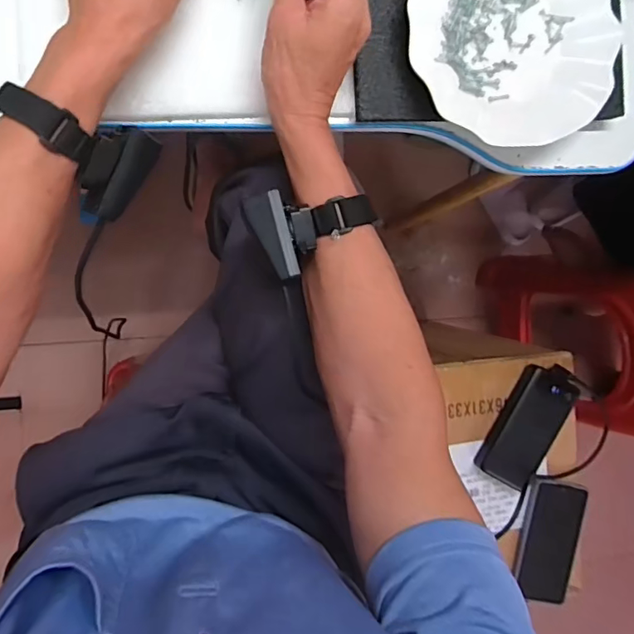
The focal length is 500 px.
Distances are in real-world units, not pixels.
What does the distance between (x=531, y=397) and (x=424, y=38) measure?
18.65 inches

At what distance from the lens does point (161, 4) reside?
334 millimetres

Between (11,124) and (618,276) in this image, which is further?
(618,276)

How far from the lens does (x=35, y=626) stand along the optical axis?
256 millimetres

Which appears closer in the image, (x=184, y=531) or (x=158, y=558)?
(x=158, y=558)

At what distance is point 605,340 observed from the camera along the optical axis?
1.214 metres

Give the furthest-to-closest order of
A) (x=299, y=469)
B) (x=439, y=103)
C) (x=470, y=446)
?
(x=470, y=446) > (x=299, y=469) > (x=439, y=103)

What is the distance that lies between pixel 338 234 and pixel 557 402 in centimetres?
46.8

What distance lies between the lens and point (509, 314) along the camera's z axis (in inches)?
43.28

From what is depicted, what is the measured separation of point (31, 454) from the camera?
45.4cm

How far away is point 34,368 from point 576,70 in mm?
1032

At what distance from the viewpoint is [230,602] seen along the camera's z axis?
31.9 centimetres

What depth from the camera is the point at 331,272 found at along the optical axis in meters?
0.377

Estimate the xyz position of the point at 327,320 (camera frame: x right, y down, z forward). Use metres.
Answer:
(0.007, 0.002, 0.384)

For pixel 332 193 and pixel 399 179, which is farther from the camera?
pixel 399 179

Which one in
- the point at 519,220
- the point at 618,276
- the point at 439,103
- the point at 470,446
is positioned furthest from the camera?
the point at 519,220

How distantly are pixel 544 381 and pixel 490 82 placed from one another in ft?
1.346

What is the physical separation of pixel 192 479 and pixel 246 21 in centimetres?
39.5

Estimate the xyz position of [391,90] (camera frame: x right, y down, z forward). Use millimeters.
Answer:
(62, -191, 418)

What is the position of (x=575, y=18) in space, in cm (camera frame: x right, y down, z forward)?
(22.3, -25.9, 43.6)

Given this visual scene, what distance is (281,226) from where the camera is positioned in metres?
0.362

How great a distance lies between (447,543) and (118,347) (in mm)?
852

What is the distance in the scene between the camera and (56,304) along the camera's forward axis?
998 millimetres
